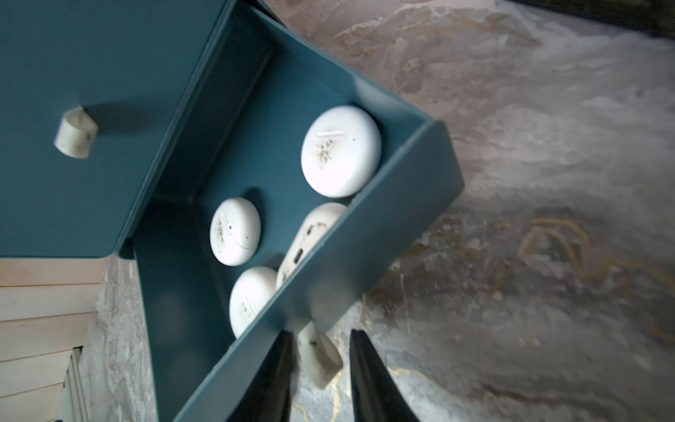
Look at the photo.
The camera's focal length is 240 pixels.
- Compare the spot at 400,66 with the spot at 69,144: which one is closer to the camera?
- the spot at 69,144
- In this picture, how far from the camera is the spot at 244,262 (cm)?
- 17.1 cm
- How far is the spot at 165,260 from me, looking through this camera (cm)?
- 18.6 cm
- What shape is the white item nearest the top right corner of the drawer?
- Round, like a disc.
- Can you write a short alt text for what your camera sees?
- A gripper at the front of an open blue drawer holding several smooth white objects, above a grey marbled surface.
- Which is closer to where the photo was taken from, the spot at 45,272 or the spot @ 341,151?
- the spot @ 341,151
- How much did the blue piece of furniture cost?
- I can't tell its price from the photo.
